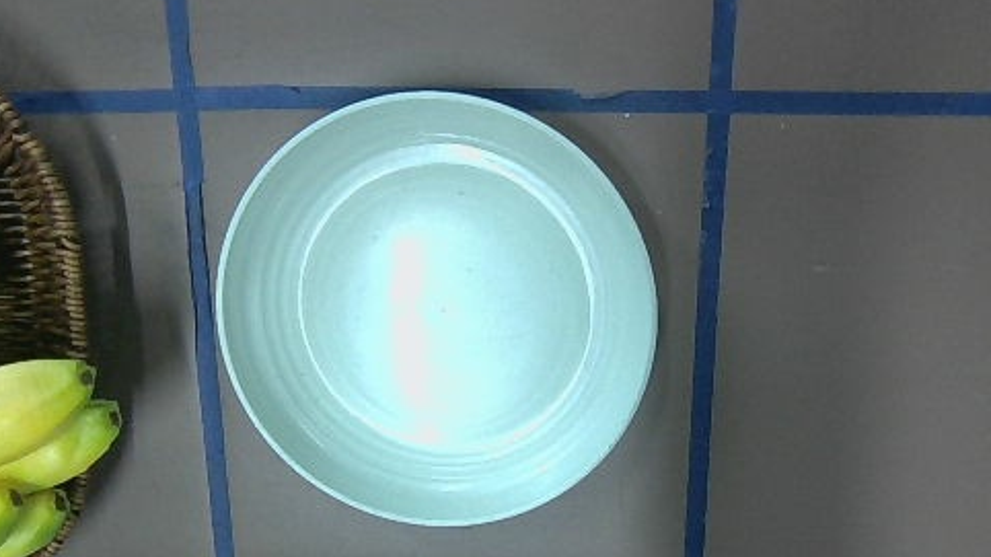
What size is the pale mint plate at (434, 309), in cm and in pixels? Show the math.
Real span: about 19.7 cm
Edge pixels: (216, 282), (657, 337)
Span in pixels = sqrt((657 - 216)^2 + (337 - 282)^2) = 444 px
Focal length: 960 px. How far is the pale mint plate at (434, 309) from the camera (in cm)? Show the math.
Distance = focal length * real span / span in pixels = 960 * 19.7 / 444 = 42.6 cm
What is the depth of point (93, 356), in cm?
46.5
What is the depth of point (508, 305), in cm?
44.3
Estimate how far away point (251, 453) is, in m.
0.47
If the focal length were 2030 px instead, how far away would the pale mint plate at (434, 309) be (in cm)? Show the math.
Distance = focal length * real span / span in pixels = 2030 * 19.7 / 444 = 90.1 cm
